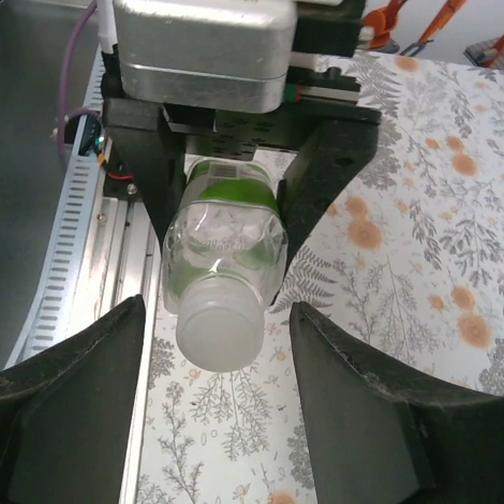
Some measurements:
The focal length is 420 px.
width of the white cap = 31 mm
depth to the white cap = 148 mm
